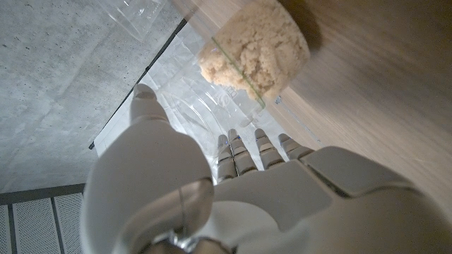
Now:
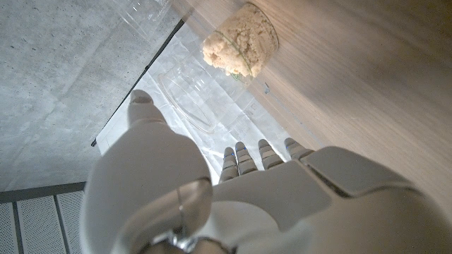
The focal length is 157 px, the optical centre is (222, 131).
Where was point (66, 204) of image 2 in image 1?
[63, 206]
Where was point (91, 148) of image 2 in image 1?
[89, 150]
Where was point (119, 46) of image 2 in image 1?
[119, 46]
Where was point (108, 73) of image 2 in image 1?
[107, 74]
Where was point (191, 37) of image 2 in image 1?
[193, 38]
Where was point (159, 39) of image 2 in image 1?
[161, 39]
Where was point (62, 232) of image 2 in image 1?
[58, 236]
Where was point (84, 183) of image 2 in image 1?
[82, 184]
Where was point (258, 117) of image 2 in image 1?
[265, 125]
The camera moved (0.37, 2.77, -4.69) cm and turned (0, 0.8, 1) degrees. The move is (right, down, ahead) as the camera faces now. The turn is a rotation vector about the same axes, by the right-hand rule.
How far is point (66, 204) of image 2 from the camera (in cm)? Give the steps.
Same point in image 1: (63, 206)
Lens distortion: small, but non-square pixels can throw off triangulation
Estimated depth ≈ 124.7 cm
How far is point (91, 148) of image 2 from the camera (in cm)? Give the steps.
Same point in image 1: (89, 150)
Lens distortion: small
Corrected for the turn = (89, 150) rotated by (0, -0.8, -1) degrees = (86, 153)
Disparity in x = 86 - 91 = -5 px, too small to triangulate
Estimated depth ≈ 123.6 cm
